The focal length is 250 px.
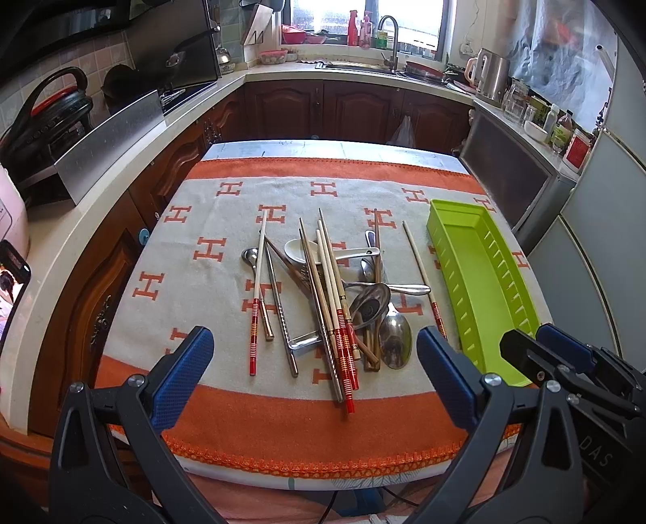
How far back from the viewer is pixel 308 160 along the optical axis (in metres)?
0.50

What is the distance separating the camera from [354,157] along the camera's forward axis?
0.52 meters

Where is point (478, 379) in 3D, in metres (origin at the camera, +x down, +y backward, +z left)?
(0.045, -0.066, -0.058)

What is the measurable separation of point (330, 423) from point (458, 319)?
19.4 centimetres

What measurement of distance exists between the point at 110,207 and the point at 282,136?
934 mm

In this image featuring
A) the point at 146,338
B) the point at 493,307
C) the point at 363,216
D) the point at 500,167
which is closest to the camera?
the point at 146,338

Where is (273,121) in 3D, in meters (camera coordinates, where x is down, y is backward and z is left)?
(-0.614, -1.031, 0.203)

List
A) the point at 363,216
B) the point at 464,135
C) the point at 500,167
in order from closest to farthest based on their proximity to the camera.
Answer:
the point at 363,216 → the point at 500,167 → the point at 464,135

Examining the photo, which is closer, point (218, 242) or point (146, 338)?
point (146, 338)

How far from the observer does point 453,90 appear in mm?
891

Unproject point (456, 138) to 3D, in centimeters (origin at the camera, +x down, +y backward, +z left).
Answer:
(-58.5, -102.6, -71.7)

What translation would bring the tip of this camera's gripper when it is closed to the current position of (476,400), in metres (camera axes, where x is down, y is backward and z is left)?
(0.013, 0.073, -0.052)

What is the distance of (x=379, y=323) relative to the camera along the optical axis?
0.26 meters

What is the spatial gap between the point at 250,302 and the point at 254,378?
0.305 feet

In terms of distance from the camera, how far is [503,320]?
26.5 cm

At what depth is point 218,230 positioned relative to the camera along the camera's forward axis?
1.186 feet

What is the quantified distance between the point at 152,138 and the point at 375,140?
98.2cm

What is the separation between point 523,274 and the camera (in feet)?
1.04

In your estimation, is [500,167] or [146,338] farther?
[500,167]

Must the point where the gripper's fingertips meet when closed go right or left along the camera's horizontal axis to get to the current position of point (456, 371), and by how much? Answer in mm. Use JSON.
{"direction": "right", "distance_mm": 52}

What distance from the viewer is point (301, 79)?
87.6 centimetres

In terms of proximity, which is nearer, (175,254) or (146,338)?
(146,338)

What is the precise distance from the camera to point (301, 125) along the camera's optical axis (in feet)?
3.44

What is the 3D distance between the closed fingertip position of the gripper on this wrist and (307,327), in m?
0.15

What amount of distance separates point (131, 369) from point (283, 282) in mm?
231

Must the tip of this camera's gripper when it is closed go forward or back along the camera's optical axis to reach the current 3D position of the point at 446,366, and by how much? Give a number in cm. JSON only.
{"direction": "back", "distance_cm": 5.1}

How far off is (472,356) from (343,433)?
6.36 inches
